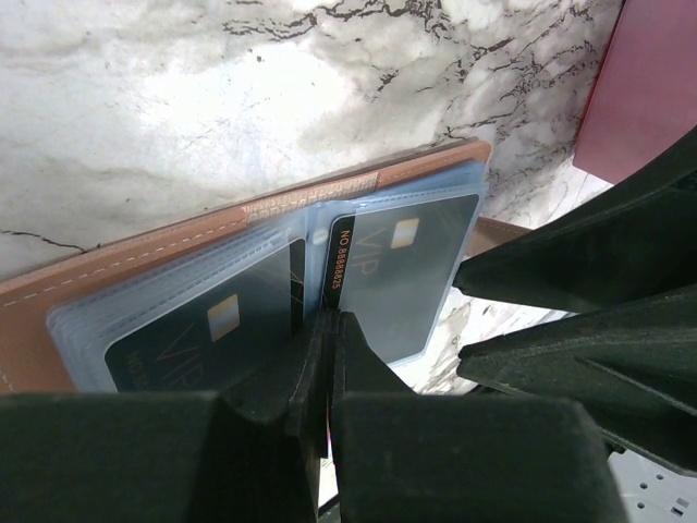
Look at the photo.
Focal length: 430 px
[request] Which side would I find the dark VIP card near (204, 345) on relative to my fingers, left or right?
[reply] Left, no doubt.
